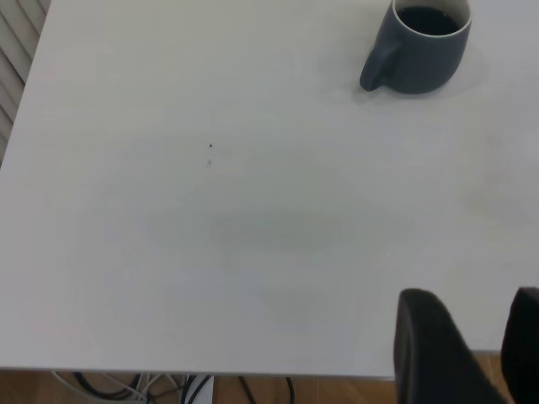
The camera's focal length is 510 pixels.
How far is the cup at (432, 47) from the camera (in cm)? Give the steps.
Physical span ≈ 9.5 cm
Edges: (373, 47), (465, 47)
Apparent span = 465 − 373 = 92 px
Depth = focal length × physical span / apparent span = 510 × 9.5 / 92 = 52.7 cm
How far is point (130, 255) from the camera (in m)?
0.500
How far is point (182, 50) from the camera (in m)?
0.617
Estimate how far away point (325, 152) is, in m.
0.551
